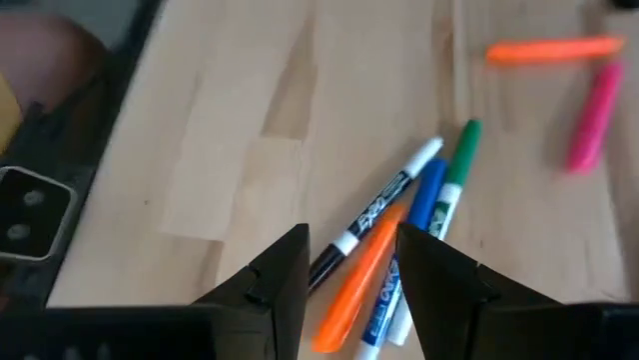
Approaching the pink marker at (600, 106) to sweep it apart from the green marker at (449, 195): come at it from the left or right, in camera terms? left
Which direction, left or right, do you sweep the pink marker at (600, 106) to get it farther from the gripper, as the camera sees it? right
